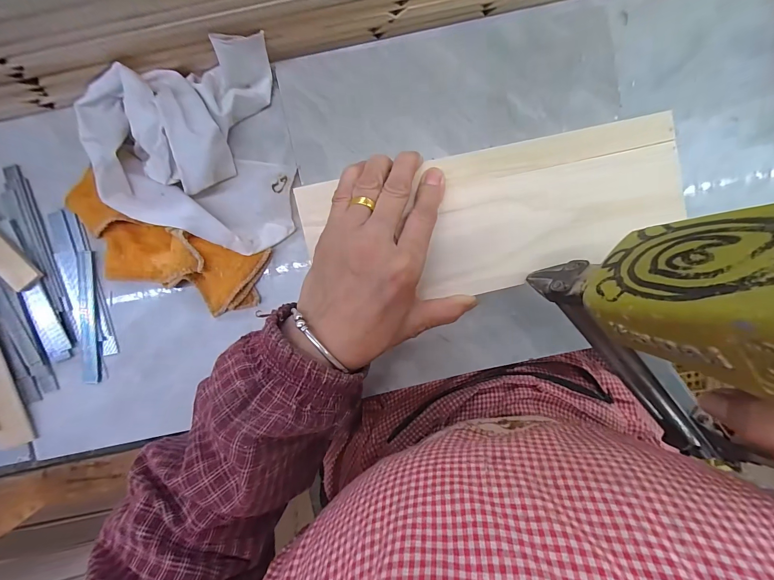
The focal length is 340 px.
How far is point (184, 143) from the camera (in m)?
0.249
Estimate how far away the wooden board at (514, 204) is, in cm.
23.9
